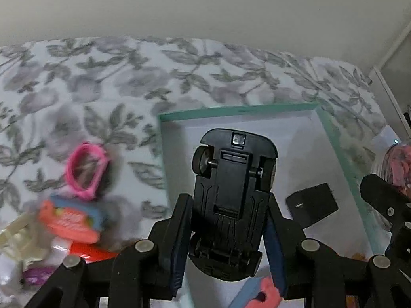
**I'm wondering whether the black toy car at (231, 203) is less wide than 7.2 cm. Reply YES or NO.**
YES

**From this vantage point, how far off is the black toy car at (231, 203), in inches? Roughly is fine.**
Maybe 4 in.

